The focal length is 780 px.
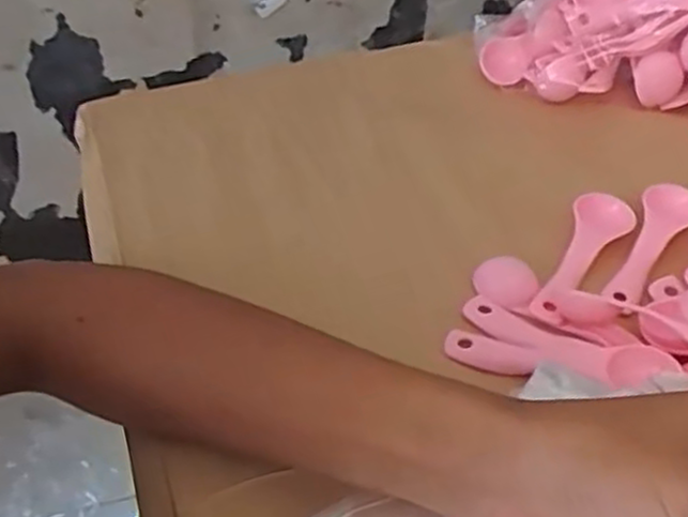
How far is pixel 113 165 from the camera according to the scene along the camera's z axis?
53.2 centimetres

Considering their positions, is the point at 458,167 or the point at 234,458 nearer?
the point at 234,458

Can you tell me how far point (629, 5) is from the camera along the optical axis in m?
0.54

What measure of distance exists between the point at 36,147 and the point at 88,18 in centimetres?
22.5

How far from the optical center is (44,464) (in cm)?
124.8

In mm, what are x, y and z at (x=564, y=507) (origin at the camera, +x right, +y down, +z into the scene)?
(68, 77, 240)

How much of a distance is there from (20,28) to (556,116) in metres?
0.78

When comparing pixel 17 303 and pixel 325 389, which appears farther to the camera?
pixel 17 303

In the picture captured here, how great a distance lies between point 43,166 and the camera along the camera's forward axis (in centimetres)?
118.9

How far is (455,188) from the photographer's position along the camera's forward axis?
0.50 metres

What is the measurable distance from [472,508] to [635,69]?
0.40m

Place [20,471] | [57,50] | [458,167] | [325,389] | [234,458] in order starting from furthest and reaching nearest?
[20,471] > [57,50] > [458,167] > [234,458] > [325,389]

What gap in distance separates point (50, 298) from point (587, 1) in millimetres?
415

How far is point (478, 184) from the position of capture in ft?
1.65

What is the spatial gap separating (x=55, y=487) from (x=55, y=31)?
69.3 cm

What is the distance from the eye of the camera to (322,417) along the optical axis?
11.45 inches

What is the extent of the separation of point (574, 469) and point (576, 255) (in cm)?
22.6

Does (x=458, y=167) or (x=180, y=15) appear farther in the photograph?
(x=180, y=15)

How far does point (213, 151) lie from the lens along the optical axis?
0.53 metres

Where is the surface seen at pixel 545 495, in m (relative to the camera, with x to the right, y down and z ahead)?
(0.063, 0.074, 0.242)

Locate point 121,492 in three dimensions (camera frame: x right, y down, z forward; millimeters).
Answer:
(-355, 373, 1237)

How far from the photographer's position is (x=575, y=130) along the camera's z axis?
0.55 metres

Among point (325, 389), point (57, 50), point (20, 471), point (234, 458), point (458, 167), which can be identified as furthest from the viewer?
point (20, 471)
